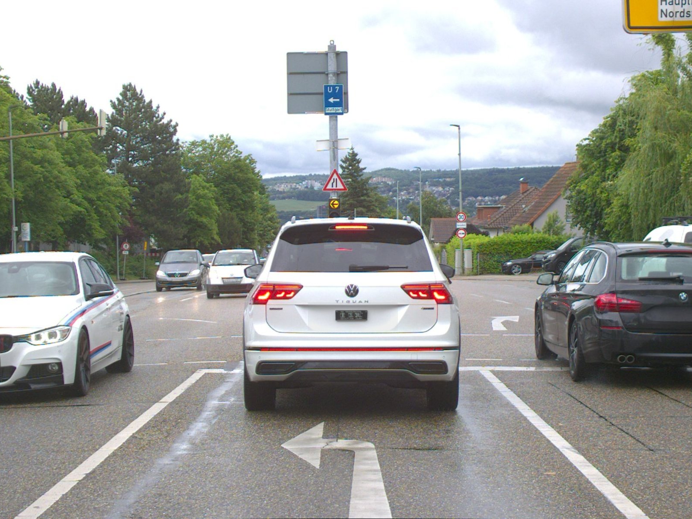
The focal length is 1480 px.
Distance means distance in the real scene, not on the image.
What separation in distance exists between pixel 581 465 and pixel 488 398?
162 inches

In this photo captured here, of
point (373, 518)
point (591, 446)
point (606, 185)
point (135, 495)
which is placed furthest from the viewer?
point (606, 185)

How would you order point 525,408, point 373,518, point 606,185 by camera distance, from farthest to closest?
1. point 606,185
2. point 525,408
3. point 373,518

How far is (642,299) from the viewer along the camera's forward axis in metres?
14.2

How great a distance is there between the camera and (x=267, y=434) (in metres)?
11.4

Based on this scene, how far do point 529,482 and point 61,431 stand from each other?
419 centimetres

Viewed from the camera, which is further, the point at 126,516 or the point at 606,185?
the point at 606,185

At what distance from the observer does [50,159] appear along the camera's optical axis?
78.5 meters

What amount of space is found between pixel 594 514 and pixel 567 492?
28.2 inches

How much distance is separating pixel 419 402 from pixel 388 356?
432mm

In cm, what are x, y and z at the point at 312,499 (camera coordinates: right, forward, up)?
(-19, 838, -135)

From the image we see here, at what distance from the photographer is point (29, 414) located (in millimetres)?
13058

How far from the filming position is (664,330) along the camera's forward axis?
551 inches

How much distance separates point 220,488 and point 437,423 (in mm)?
3621

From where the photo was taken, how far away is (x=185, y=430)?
37.9ft

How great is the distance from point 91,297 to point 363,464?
6314 millimetres

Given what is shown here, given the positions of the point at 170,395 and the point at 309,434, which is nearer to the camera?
the point at 309,434

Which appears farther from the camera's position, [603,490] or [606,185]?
[606,185]

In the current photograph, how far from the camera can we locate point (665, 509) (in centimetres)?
820

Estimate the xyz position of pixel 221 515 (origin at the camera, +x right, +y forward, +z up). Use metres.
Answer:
(-0.67, 7.95, -1.36)

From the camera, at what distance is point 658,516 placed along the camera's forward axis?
8.04 metres

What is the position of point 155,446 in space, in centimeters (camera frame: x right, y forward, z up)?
(-138, 1074, -134)

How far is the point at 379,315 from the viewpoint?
11757 millimetres
